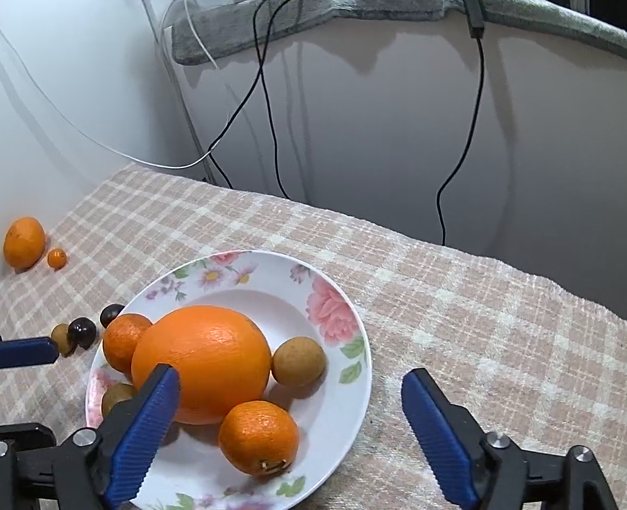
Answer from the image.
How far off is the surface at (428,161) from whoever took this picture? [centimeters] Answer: 37.4 cm
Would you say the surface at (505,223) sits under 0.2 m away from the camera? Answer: no
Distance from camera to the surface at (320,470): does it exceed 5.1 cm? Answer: yes
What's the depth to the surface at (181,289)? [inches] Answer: 8.9 in
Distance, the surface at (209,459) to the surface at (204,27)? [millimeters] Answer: 510 mm
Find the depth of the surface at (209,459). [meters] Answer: 0.155 m
